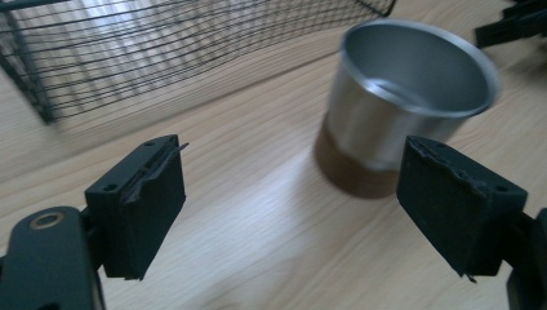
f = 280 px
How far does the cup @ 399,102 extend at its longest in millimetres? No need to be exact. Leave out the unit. 104
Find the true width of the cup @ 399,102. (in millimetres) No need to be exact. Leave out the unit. 63
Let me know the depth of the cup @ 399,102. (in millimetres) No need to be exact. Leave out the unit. 120
